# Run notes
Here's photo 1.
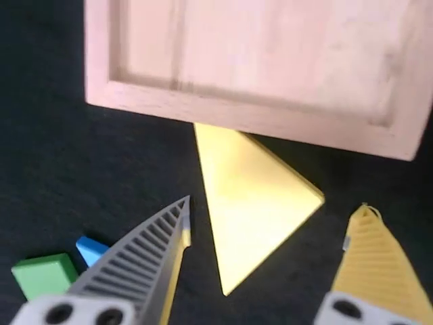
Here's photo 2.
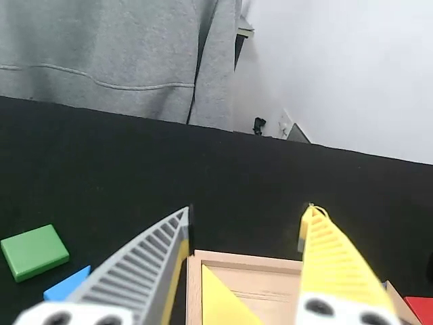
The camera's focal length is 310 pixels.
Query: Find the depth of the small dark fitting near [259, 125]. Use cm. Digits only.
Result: 120.5
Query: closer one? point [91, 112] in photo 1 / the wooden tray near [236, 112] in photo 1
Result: wooden tray near [236, 112] in photo 1
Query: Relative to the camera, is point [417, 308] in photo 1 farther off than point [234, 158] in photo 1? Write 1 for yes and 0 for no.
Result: 0
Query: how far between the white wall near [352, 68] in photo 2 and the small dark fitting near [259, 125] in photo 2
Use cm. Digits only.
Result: 43.8
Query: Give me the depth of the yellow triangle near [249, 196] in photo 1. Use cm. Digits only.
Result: 13.3
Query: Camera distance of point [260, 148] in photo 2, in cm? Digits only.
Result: 44.4
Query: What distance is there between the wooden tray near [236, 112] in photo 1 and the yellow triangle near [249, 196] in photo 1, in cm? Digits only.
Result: 3.7
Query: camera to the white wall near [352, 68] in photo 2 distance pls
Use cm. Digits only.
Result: 82.4
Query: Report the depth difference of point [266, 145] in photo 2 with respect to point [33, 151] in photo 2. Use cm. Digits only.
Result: 13.7
